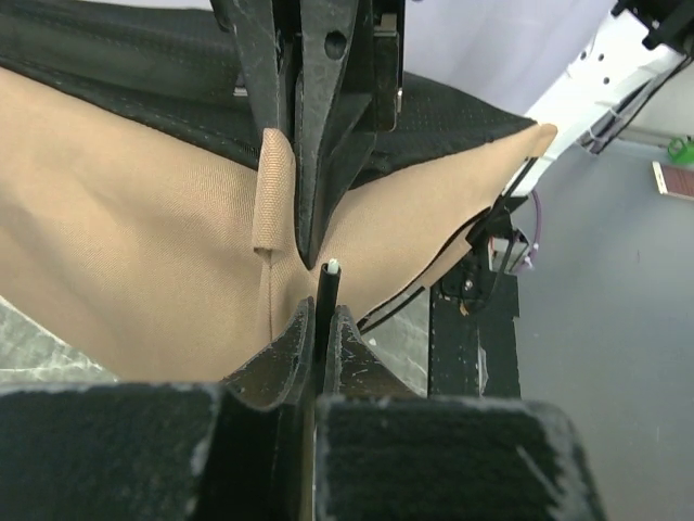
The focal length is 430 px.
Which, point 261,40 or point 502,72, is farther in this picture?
point 502,72

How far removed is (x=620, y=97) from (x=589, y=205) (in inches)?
13.48

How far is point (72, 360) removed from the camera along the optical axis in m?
0.485

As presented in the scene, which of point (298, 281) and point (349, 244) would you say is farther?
point (349, 244)

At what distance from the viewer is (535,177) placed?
0.480 metres

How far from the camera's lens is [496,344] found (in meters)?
0.558

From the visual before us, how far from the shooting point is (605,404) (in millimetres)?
537

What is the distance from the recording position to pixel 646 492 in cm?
49.1

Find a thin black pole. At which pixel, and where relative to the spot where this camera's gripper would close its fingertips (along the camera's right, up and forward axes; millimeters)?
(330,284), offset (1, 11, -21)

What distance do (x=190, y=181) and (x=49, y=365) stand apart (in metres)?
0.444

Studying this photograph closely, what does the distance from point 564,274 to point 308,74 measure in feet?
1.957

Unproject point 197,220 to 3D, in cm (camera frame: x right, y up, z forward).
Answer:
(-5.8, 1.7, 16.7)

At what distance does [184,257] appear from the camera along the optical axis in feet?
0.568

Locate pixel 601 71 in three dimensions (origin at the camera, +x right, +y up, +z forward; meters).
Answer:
(0.237, 0.178, 0.389)

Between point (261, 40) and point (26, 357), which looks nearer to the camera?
point (261, 40)

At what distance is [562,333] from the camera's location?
57.8cm

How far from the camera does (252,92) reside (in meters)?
0.147

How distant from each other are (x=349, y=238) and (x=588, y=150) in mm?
755
